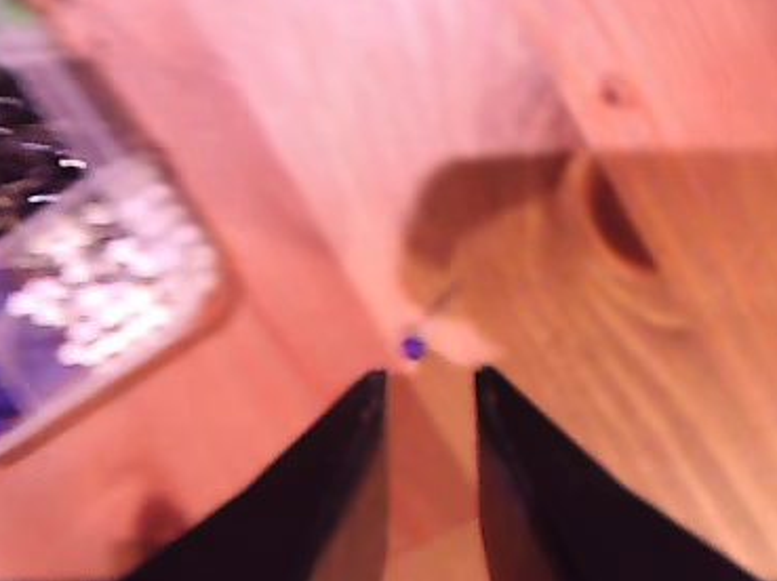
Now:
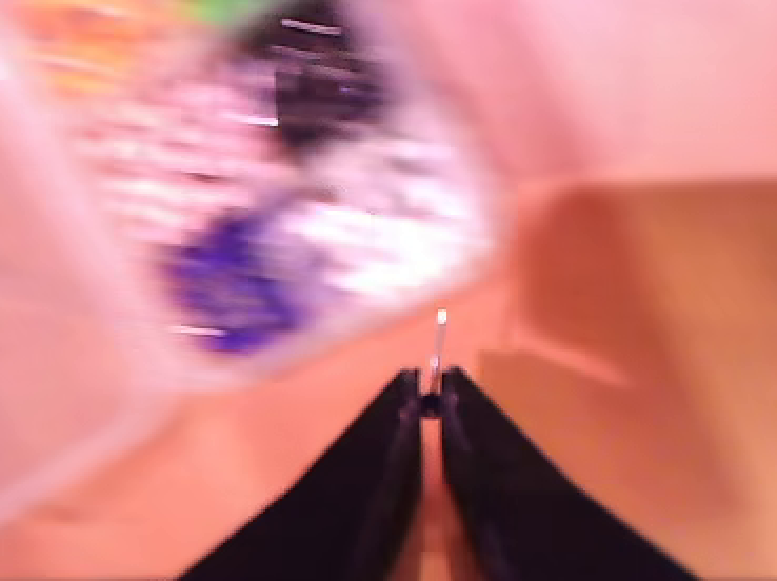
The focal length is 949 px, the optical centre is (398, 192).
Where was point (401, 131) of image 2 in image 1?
[99, 196]
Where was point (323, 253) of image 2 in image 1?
[37, 329]
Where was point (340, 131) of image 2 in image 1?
[35, 204]
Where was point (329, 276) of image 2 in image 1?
[48, 352]
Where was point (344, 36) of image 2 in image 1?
[29, 109]
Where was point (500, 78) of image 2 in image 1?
[196, 133]
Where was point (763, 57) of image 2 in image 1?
[431, 87]
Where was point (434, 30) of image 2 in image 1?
[127, 93]
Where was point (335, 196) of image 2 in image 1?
[41, 270]
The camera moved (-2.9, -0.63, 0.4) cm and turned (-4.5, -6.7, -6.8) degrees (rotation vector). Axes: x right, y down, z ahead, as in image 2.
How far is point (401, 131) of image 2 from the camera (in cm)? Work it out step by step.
Same point in image 1: (99, 196)
Lens distortion: small
Without the rotation = (99, 196) rotated by (4.5, 6.7, 6.8) degrees = (222, 94)
Disparity in x = 222 - 401 = -179 px
Pixels from centre = 222 - 398 = -176 px
Depth = (focal length * move right - pixels from centre * move ahead) / disparity = (949 * (-2.9) - (-176) * 0.4) / (-179) = (-2752.1 - (-70.4)) / (-179) = -2681.7 / (-179) = 15.0 cm
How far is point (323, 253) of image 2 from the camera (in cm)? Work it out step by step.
Same point in image 1: (37, 329)
Lens distortion: small
Without the rotation = (37, 329) rotated by (4.5, 6.7, 6.8) degrees = (152, 215)
Disparity in x = 152 - 323 = -171 px
Pixels from centre = 152 - 398 = -246 px
Depth = (focal length * move right - pixels from centre * move ahead) / disparity = (949 * (-2.9) - (-246) * 0.4) / (-171) = (-2752.1 - (-98.4)) / (-171) = -2653.7 / (-171) = 15.5 cm
